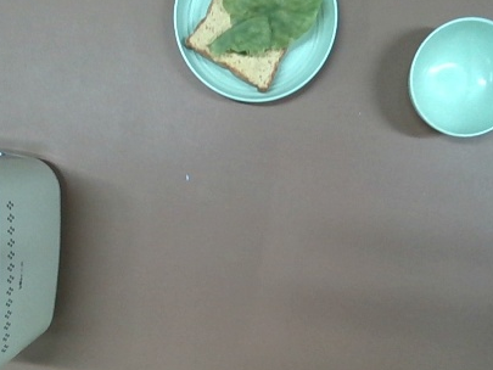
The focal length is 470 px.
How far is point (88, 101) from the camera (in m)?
0.610
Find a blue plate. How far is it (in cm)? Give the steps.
Pixel: (302, 62)
Edge pixels: (174, 18), (337, 18)
Apparent size = 337 - 174 = 163 px
Real size ≈ 20.1 cm
Depth = focal length * real size / apparent size = 470 * 20.1 / 163 = 58.0 cm
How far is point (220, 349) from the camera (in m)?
0.657
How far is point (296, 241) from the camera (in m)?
0.632
